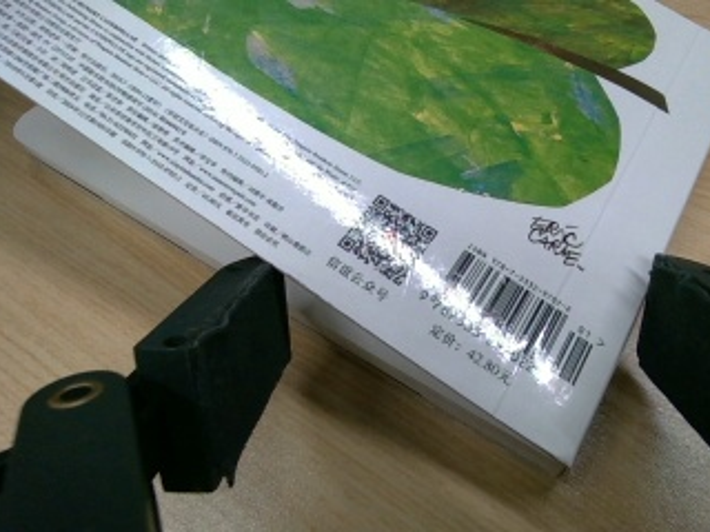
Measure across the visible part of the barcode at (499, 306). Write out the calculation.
Physical span ≈ 3.2 cm
Edge pixels: (448, 271), (583, 365)
Span in pixels = √((583 - 448)² + (365 - 271)²) = 165 px
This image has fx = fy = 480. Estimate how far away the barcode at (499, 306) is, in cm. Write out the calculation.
Distance from the camera = focal length · physical span / span in pixels = 480 · 3.2 / 165 = 9.3 cm
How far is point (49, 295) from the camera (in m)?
0.12
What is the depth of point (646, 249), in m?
0.10
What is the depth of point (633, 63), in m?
0.13
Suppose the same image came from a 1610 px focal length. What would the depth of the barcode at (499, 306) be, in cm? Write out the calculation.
Distance from the camera = focal length · physical span / span in pixels = 1610 · 3.2 / 165 = 31.2 cm
